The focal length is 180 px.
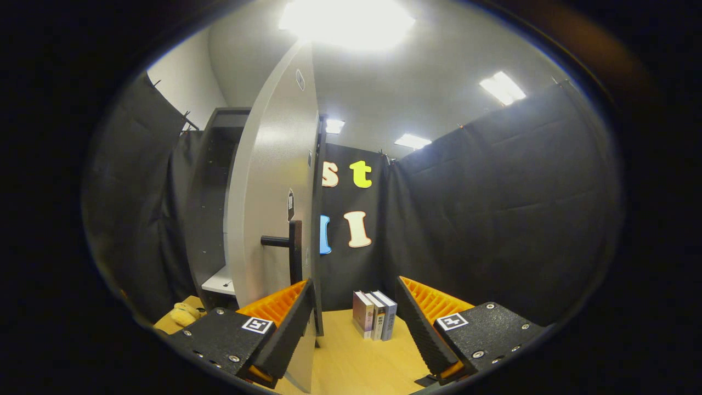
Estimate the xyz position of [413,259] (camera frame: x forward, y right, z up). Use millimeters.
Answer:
(968, 380, -403)

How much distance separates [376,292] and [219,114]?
2.737 feet

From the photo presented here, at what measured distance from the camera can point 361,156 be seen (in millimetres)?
1427

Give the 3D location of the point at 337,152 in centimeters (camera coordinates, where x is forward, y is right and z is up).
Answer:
(134.8, -11.2, 44.2)

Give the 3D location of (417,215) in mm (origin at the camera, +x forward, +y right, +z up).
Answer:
(1044, 416, -102)

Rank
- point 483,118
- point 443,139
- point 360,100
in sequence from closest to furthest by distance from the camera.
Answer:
point 483,118, point 443,139, point 360,100

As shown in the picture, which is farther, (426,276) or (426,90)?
(426,90)

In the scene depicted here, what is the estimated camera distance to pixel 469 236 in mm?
677

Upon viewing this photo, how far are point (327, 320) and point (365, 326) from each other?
0.265 meters

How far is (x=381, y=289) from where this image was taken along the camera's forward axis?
1022 mm

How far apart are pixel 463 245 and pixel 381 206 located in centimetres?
69.2

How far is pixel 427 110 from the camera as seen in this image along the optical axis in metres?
2.100

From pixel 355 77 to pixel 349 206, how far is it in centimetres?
183.9

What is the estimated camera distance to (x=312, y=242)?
0.421 metres

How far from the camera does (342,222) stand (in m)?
1.108

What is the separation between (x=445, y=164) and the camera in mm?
901

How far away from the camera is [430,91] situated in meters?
1.675

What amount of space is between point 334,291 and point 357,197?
723 mm

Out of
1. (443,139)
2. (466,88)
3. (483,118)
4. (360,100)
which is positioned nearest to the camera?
(483,118)

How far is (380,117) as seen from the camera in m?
2.464

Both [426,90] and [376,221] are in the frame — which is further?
[426,90]

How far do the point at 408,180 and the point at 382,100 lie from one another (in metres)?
1.672

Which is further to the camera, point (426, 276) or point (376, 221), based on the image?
point (376, 221)
